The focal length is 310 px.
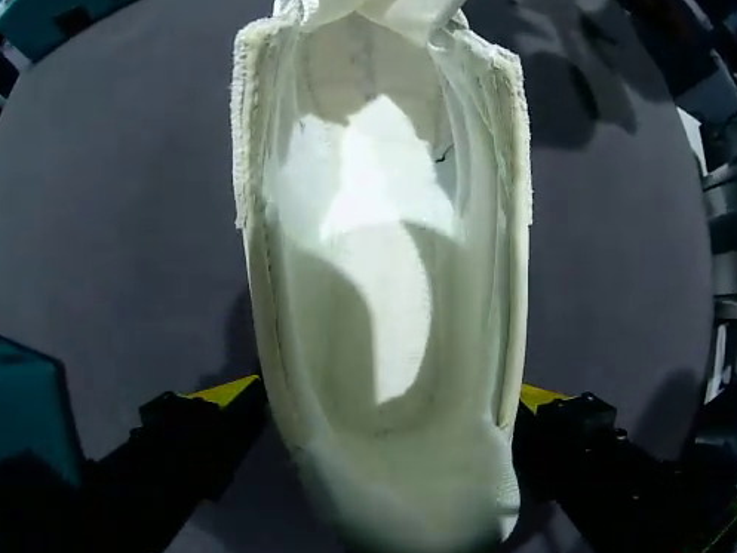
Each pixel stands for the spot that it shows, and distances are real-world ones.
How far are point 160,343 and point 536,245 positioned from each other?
23.7 cm

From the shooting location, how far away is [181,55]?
173 mm

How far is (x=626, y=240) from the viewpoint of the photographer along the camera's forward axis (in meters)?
0.17

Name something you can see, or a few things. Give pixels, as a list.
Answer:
- shoe [372, 212]

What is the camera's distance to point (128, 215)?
164mm

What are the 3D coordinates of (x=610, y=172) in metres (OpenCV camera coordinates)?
(0.183, -0.079, 0.177)

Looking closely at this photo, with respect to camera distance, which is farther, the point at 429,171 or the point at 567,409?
the point at 429,171

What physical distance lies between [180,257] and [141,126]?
114mm

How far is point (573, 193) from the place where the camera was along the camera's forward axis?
0.572 feet

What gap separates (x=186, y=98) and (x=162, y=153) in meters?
0.04

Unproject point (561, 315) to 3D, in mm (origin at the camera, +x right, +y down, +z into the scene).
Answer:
(119, 25, 168)

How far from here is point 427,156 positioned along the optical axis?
0.506 ft

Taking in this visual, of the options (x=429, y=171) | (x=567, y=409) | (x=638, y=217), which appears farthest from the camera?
(x=638, y=217)

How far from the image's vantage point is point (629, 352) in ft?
0.55

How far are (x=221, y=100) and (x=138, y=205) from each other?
89mm

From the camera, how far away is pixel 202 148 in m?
0.17

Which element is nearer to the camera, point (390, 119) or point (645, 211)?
point (390, 119)

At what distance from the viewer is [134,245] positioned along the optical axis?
16.3 cm
